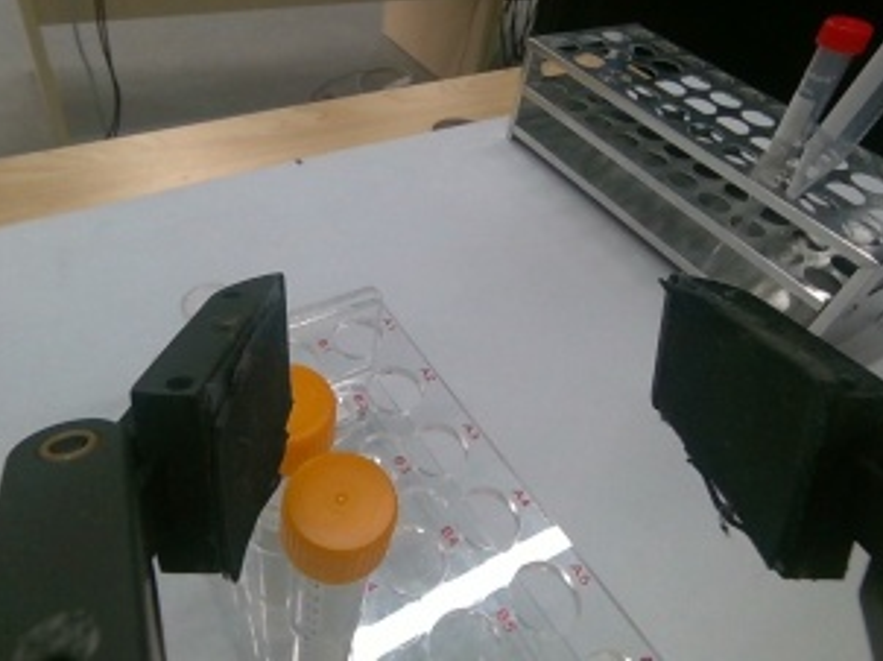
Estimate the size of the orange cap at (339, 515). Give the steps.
True size ≈ 2.2 cm
Edges: (339, 454), (339, 583)
Size in pixels = 583 − 454 = 129 px
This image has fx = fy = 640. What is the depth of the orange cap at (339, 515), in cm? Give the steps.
Depth = focal length × true size ÷ size in pixels = 640 × 2.2 ÷ 129 = 10.9 cm
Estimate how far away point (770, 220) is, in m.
0.321
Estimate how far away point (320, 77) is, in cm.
200.0
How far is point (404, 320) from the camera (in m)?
0.313
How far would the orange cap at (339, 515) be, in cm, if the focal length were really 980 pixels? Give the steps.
Depth = focal length × true size ÷ size in pixels = 980 × 2.2 ÷ 129 = 16.7 cm
